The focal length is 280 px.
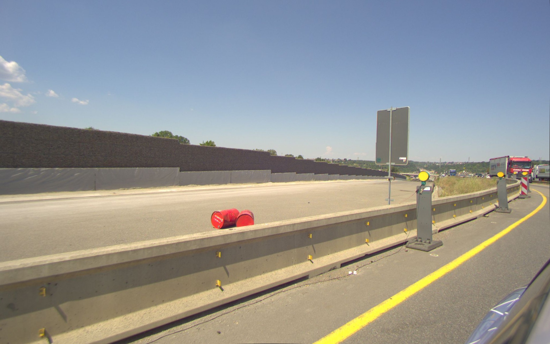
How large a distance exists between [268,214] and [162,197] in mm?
8771

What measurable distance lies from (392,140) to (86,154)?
23159 mm

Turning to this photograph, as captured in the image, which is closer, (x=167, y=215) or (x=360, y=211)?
(x=167, y=215)

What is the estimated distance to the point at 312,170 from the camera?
65080 mm

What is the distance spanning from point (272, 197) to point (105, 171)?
14687 mm

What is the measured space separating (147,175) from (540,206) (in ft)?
92.6

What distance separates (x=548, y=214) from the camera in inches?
377

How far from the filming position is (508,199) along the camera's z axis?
13.3 meters

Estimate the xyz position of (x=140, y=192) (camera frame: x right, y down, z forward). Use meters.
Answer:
(-10.01, 1.76, 21.79)

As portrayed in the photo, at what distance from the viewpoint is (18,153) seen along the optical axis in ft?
63.5

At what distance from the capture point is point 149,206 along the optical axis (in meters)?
14.1

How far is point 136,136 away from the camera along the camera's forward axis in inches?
1055

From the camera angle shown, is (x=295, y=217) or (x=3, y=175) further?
(x=3, y=175)

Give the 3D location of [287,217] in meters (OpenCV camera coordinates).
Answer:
(0.69, 1.96, 12.01)

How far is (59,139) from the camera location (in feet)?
70.1

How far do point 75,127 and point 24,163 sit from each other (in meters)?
4.11

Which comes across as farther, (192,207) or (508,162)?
(508,162)

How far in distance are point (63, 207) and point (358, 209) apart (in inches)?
565

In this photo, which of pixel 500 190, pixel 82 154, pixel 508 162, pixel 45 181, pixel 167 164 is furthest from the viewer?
pixel 508 162

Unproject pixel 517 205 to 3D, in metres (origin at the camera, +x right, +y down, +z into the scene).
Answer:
(10.40, 1.52, 12.02)

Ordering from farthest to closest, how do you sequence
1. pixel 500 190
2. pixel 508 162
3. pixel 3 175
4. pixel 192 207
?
pixel 508 162 > pixel 3 175 > pixel 192 207 > pixel 500 190

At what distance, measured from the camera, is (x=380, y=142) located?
10.9 m

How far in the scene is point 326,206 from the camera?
16042mm
